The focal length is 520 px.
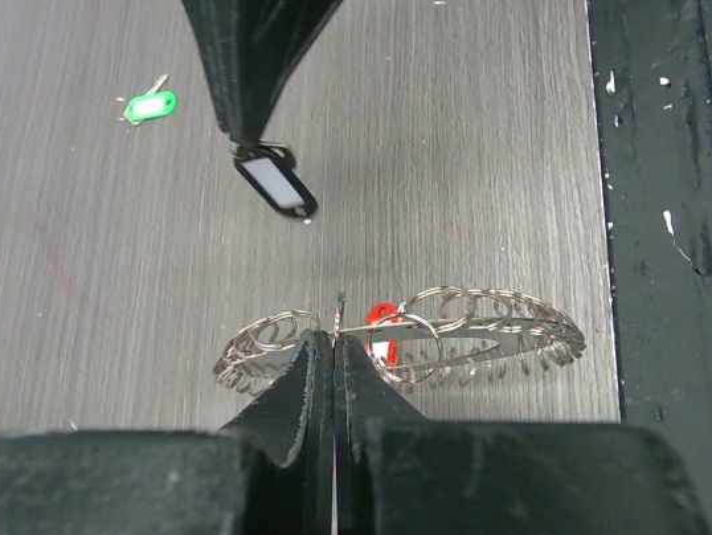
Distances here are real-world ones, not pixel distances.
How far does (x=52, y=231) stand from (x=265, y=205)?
0.211 metres

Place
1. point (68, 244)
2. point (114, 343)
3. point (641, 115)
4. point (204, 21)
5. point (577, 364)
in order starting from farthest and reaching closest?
point (68, 244) > point (114, 343) > point (641, 115) > point (577, 364) > point (204, 21)

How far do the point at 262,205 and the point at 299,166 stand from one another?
4.0 centimetres

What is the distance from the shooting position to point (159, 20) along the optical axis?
1.551ft

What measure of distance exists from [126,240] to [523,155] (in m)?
0.307

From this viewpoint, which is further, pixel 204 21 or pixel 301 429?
pixel 204 21

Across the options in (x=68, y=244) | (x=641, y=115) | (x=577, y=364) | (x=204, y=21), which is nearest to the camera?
(x=204, y=21)

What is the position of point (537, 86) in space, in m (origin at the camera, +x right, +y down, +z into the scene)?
(0.116, -0.115, 0.335)

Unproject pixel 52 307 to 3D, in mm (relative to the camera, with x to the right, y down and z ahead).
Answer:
(-253, 34, 424)

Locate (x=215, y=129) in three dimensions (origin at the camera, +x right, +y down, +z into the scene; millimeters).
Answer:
(-113, -111, 416)

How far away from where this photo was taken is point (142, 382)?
1.233 feet

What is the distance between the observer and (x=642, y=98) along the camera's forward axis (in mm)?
312

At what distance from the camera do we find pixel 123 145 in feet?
1.463

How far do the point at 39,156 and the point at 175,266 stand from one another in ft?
0.684

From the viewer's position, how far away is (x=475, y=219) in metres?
0.326

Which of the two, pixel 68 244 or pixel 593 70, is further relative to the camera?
pixel 68 244

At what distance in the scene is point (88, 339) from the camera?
0.402 m

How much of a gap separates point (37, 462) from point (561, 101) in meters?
0.350

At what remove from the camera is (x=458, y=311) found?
12.37 inches

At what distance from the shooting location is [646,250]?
0.289 m

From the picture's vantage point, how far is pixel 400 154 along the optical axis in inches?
13.97

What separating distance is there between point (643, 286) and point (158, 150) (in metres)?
0.369

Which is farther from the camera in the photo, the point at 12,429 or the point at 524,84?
the point at 12,429
